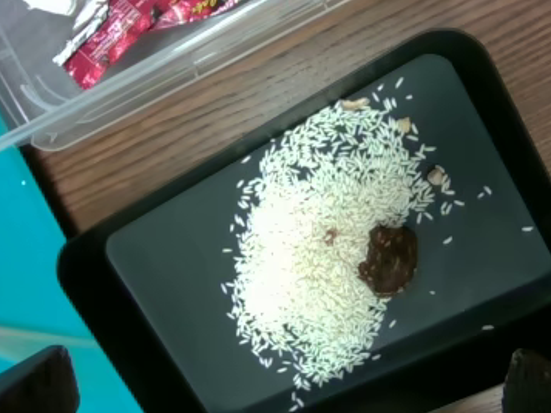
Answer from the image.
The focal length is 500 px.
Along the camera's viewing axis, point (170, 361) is 348 mm out.
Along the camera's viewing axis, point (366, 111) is 286 mm out.
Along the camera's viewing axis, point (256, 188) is 309 mm out.
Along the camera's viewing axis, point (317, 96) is 286 mm out.
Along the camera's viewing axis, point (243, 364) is 341 mm out.
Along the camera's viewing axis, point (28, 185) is 335 mm out.
